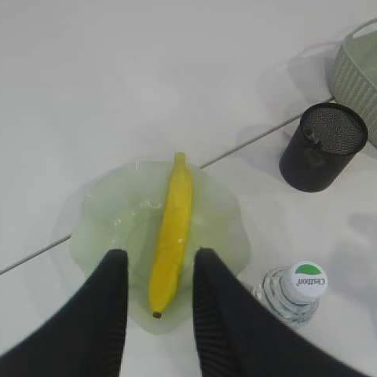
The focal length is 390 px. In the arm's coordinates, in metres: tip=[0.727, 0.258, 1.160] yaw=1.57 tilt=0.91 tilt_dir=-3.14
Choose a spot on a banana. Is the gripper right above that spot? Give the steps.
Banana: pixel (169, 232)
Spot straight below the gripper: (158, 374)
Offset right in the image: about 0.014 m
Offset up in the image: about 0.157 m
Image right, in the arm's axes = (cos(yaw), sin(yaw)) = (cos(1.57), sin(1.57)) = (0.001, 1.000)
Image up, in the arm's axes = (-sin(yaw), cos(yaw)) = (-1.000, 0.001)
Move = offset right * image right + offset up * image up = 0.014 * (0.001, 1.000) + 0.157 * (-1.000, 0.001) = (-0.157, 0.014) m
New position = tip + move = (0.727, 0.258) + (-0.157, 0.014) = (0.570, 0.272) m
Distance to move = sqrt((-0.157)^2 + 0.014^2) = 0.158 m
Lined up (within 0.02 m)? 0.158 >= 0.02, so no
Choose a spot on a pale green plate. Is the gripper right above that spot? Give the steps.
Pale green plate: pixel (216, 203)
Spot straight below the gripper: (158, 374)
Offset right in the image: about 0.077 m
Offset up in the image: about 0.198 m
Image right, in the arm's axes = (cos(yaw), sin(yaw)) = (cos(1.57), sin(1.57)) = (0.001, 1.000)
Image up, in the arm's axes = (-sin(yaw), cos(yaw)) = (-1.000, 0.001)
Move = offset right * image right + offset up * image up = 0.077 * (0.001, 1.000) + 0.198 * (-1.000, 0.001) = (-0.198, 0.077) m
New position = tip + move = (0.727, 0.258) + (-0.198, 0.077) = (0.529, 0.335) m
Distance to move = sqrt((-0.198)^2 + 0.077^2) = 0.212 m
Lined up (within 0.02 m)? 0.212 >= 0.02, so no
